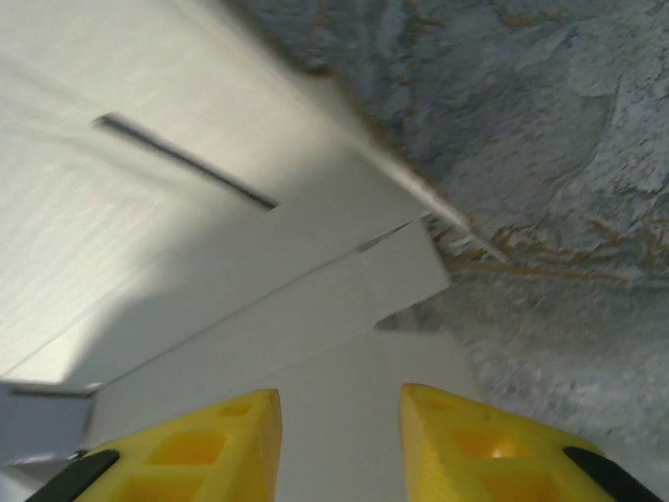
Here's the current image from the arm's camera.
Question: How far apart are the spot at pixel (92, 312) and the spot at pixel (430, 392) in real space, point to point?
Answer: approximately 132 mm

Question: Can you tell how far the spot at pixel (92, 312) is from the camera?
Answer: approximately 154 mm

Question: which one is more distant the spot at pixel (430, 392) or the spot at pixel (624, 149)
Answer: the spot at pixel (624, 149)

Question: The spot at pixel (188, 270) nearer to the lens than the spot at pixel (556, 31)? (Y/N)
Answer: N

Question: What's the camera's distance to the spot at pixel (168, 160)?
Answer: approximately 97 mm

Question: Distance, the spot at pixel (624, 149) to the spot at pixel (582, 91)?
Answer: approximately 19 mm

